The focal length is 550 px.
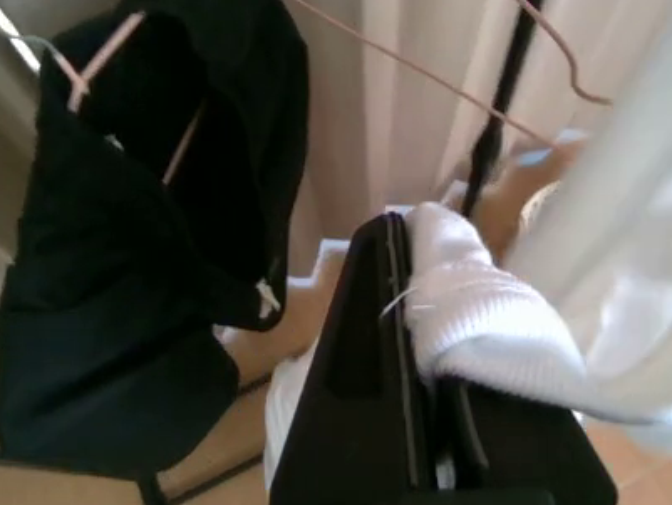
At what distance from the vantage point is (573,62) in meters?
1.075

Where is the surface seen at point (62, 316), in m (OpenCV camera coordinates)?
(-0.172, 0.040, 0.357)

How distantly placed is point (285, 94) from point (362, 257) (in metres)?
0.540

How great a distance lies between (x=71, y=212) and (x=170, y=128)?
161 millimetres

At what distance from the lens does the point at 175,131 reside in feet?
1.625

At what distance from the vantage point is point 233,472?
128.6 centimetres

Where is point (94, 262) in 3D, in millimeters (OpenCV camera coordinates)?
(-155, 6, 363)

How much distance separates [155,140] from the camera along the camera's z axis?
1.558 feet

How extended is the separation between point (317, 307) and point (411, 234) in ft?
4.388

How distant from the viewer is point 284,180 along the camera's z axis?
0.635m

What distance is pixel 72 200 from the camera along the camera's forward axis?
35.3 cm

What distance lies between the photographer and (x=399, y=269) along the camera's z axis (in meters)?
0.100

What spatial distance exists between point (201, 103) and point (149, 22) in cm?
9.4

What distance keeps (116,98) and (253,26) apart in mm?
166

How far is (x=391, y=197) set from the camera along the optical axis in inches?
51.03

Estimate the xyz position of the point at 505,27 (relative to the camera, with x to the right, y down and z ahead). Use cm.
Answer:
(29.0, -38.3, 91.3)

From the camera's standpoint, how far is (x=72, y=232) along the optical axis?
1.161ft

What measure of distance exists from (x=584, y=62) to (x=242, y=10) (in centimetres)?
84.7
